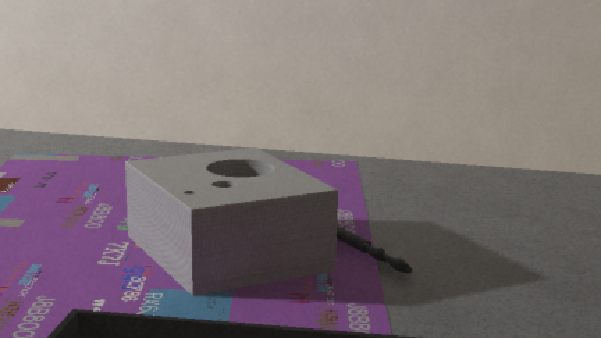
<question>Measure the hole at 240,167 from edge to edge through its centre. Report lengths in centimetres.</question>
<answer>4.9</answer>
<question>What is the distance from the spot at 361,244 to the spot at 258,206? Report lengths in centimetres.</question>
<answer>10.5</answer>
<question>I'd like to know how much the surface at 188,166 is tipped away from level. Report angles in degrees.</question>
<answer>0</answer>
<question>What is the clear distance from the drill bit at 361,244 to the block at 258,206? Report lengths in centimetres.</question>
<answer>3.1</answer>
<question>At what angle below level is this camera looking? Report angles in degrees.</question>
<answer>15</answer>
